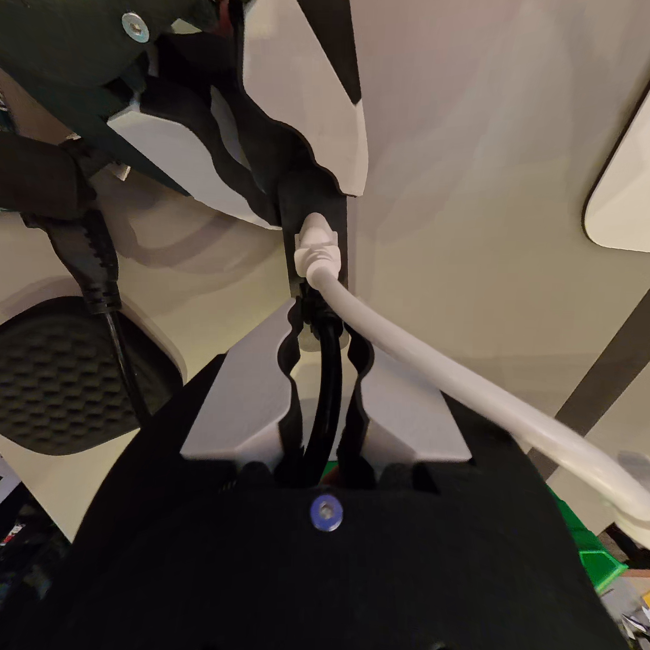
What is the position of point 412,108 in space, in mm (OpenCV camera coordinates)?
(48, -120, 150)

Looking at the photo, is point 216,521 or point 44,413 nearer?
point 216,521

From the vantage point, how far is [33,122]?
151mm

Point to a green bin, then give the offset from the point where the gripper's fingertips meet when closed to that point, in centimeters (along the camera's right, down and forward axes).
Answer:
(598, 569), offset (22.7, 21.9, 7.5)

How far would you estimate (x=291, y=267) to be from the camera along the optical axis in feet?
0.55

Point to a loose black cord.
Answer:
(95, 260)

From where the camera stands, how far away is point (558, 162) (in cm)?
16.4

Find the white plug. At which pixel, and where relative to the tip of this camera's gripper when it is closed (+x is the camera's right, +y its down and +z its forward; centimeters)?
(316, 242), offset (-0.5, -2.5, -1.9)

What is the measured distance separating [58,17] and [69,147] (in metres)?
0.09

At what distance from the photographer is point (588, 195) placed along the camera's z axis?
0.17 metres

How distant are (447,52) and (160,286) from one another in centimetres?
22.2

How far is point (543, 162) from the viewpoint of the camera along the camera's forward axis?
164 mm

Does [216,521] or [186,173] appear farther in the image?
[186,173]

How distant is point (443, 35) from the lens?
136 mm

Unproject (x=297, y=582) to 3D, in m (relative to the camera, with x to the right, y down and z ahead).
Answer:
(-0.004, 0.039, 0.042)

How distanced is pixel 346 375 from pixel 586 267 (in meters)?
0.20

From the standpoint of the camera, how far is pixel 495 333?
22.4cm

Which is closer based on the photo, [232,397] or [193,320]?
[232,397]

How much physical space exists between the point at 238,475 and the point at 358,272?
15.9 centimetres

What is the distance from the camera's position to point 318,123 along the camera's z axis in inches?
4.03
